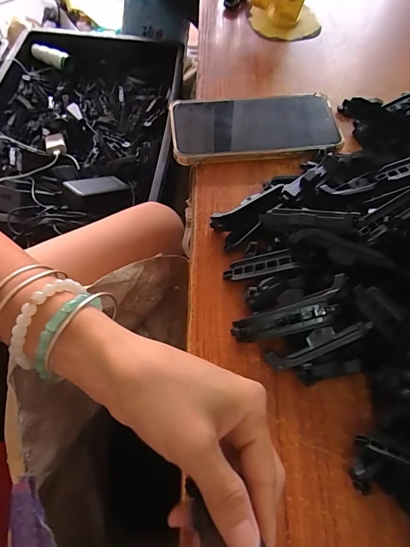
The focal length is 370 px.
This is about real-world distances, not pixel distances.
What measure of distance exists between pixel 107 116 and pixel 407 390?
843 millimetres

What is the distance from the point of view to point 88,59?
96.5cm

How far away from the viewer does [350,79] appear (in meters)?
0.435

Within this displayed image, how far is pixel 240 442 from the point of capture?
0.619ft

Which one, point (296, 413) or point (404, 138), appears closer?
point (296, 413)

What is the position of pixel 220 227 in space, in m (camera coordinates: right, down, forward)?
(0.013, -0.040, 0.318)

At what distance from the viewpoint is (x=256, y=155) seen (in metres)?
0.362

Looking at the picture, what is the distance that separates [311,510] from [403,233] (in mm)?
195

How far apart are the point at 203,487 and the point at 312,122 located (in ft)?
1.144

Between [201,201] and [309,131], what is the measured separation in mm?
139

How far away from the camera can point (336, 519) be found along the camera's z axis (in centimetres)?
22.9

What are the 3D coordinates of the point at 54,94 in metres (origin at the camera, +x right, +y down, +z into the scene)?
(-0.367, -0.438, 0.910)

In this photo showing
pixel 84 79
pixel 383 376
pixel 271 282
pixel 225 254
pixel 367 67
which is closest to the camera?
pixel 383 376

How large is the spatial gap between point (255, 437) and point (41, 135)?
33.62 inches

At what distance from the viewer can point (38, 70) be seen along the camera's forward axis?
0.942 metres

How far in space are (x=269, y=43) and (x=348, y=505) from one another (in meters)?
0.492

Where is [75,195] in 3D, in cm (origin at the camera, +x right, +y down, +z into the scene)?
(-23.1, -13.9, 66.3)

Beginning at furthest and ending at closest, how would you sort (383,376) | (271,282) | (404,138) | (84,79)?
(84,79) → (404,138) → (271,282) → (383,376)

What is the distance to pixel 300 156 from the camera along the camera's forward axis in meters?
0.369

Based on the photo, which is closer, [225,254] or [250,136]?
[225,254]

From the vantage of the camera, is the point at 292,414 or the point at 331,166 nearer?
the point at 292,414

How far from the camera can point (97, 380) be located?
0.655 ft

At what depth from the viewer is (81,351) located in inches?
8.00
